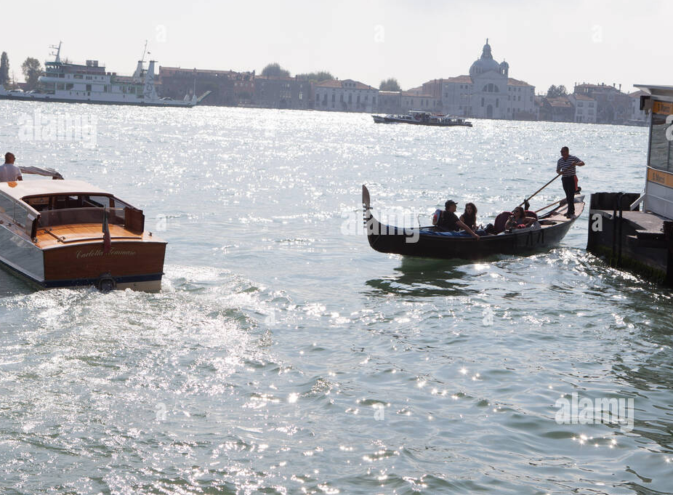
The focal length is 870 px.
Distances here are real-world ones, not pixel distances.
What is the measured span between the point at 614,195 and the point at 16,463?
15.9 meters

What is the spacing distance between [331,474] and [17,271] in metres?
8.67

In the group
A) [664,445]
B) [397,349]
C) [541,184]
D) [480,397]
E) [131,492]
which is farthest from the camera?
[541,184]

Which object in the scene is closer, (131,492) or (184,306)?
(131,492)

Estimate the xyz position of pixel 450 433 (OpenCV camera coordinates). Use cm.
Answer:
(107, 174, 814)

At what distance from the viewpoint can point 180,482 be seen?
22.3ft

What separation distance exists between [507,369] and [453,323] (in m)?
2.58

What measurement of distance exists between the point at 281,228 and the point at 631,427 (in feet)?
55.4

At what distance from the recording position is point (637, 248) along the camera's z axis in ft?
55.5

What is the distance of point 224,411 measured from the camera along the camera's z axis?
847cm

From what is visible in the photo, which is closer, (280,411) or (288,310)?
(280,411)

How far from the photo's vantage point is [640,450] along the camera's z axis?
7.74 m

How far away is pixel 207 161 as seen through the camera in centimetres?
5260

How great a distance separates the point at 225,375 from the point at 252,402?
36.4 inches

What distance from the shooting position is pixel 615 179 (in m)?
48.8

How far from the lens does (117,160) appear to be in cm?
4853

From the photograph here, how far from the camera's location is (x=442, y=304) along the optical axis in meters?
14.5

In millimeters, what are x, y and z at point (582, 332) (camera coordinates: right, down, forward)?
(3576, 1236, 12550)

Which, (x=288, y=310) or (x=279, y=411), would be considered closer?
(x=279, y=411)

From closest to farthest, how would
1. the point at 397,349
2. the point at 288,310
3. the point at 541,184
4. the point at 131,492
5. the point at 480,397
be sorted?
the point at 131,492 → the point at 480,397 → the point at 397,349 → the point at 288,310 → the point at 541,184

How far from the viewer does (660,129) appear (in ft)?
59.4

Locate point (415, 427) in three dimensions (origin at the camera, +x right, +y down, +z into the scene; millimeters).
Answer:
(750, 1707, 8274)

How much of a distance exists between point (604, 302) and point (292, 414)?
7994mm
